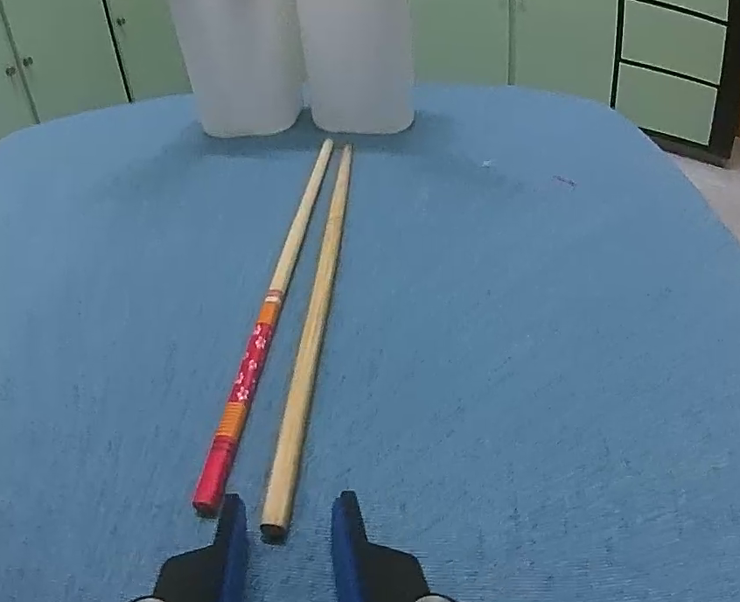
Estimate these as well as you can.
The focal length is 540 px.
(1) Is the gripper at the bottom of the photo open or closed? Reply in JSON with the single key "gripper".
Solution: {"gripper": "open"}
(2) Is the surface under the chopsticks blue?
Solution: Yes, it is blue.
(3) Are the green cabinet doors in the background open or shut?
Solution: They are shut.
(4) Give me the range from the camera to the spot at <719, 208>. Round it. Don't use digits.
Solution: one hundred thirty-seven centimetres
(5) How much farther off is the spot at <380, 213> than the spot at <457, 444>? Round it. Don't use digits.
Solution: ten centimetres
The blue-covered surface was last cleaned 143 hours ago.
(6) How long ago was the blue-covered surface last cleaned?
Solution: 143 hours ago
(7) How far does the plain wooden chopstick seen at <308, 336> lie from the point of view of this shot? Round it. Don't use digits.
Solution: eighteen centimetres
